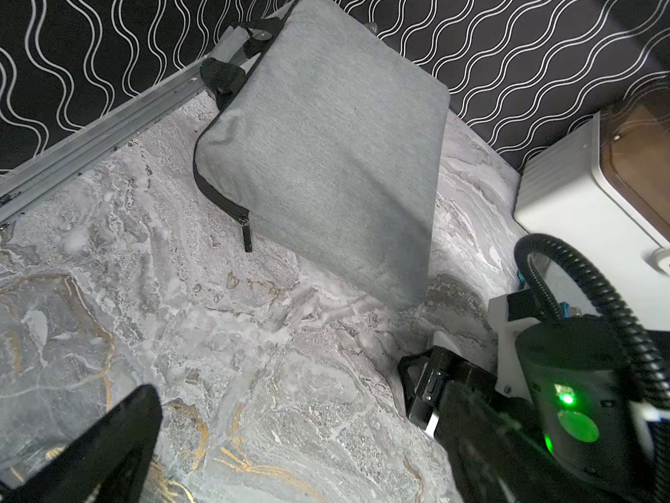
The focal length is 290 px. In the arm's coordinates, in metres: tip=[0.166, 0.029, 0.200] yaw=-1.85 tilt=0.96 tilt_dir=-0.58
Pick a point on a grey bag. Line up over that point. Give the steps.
Grey bag: pixel (318, 151)
Spot straight below the gripper: (218, 396)
Gap right in the picture ≈ 0.081 m
Gap up in the picture ≈ 0.246 m
Picture right, in the arm's axes = (cos(yaw), sin(yaw)) = (cos(-1.85), sin(-1.85)) = (-0.276, -0.961)
Picture up, in the arm's axes = (-sin(yaw), cos(yaw)) = (0.961, -0.276)
Move = gap right × picture right + gap up × picture up = 0.081 × (-0.276, -0.961) + 0.246 × (0.961, -0.276) = (0.214, -0.146) m
Target = tip + move = (0.166, 0.029) + (0.214, -0.146) = (0.380, -0.117) m
Distance to move = √(0.214² + (-0.146)²) = 0.259 m
Already lined up (within 0.02 m)? 0.259 ≥ 0.02, so no
